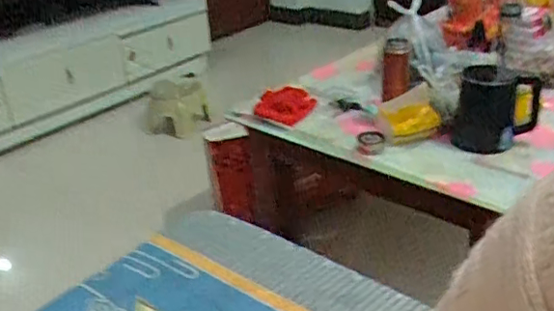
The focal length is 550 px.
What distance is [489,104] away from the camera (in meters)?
1.252

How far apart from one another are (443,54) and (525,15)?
1.026 feet

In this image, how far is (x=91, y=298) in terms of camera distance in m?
1.000

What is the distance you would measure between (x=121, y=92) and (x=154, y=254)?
1.769 m

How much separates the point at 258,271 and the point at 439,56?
90.4 cm

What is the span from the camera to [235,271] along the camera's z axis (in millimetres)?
1014

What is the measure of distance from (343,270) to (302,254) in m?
0.087

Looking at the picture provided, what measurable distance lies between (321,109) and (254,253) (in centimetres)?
58.7

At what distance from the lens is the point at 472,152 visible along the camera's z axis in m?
1.257

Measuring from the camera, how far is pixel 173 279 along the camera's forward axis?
102.1 cm

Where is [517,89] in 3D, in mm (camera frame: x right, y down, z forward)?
(545, -150, 1253)

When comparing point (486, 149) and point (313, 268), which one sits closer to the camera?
point (313, 268)

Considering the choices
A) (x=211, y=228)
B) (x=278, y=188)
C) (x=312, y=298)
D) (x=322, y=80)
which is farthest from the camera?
(x=322, y=80)

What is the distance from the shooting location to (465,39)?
171.2 centimetres

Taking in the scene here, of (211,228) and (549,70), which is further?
(549,70)

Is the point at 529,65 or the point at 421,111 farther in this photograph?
the point at 529,65

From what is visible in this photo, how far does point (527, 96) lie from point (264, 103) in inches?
25.83

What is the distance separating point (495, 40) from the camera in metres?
1.544

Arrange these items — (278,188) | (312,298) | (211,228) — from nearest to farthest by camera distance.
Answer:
(312,298) → (211,228) → (278,188)

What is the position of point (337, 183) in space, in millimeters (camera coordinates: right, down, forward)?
(137, 65, 1261)

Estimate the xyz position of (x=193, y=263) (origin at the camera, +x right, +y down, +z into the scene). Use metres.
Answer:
(-0.159, 0.205, 1.056)

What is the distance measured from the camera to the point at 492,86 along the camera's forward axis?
124.0 cm

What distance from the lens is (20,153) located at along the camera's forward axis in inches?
92.35
